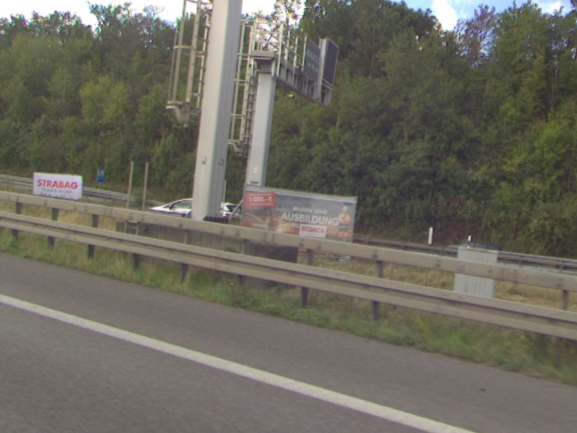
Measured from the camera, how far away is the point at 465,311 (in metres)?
8.29

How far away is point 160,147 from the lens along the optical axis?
70.5 m

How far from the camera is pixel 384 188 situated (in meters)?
56.5

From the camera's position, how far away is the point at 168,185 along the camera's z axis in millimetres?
66629

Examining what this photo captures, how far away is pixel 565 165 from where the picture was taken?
2149 inches

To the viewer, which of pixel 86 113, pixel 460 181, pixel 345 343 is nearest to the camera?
pixel 345 343

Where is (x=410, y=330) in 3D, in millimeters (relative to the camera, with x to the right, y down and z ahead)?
(1653, 1474, 8891)

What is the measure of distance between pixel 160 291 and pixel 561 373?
21.0ft

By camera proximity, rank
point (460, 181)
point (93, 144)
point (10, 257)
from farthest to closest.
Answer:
point (93, 144), point (460, 181), point (10, 257)

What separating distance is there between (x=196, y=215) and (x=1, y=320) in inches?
265

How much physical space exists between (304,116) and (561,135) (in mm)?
25311

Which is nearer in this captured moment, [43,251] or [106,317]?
[106,317]

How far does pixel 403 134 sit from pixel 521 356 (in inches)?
2115

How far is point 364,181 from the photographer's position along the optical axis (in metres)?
57.2

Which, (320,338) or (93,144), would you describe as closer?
(320,338)

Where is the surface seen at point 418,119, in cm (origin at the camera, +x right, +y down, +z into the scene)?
(1123, -809, 5707)

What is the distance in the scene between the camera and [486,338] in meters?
8.49

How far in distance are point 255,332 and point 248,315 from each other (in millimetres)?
1323

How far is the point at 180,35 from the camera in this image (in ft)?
47.2

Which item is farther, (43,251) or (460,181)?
(460,181)

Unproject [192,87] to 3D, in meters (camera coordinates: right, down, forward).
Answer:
(-1.93, -2.58, 14.29)

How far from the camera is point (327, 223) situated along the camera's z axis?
2056 centimetres

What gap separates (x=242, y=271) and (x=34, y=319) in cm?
353
